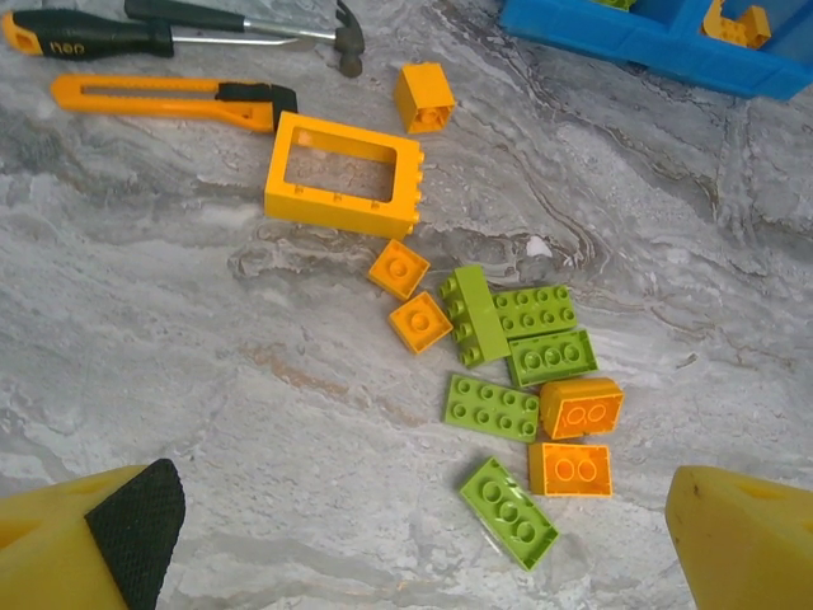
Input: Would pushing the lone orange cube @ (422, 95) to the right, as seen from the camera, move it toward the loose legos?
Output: Yes.
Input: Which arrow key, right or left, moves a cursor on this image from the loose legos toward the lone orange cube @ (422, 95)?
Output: Left.
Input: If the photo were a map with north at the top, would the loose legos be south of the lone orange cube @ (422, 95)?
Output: Yes.
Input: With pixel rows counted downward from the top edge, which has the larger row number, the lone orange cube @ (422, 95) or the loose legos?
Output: The loose legos.
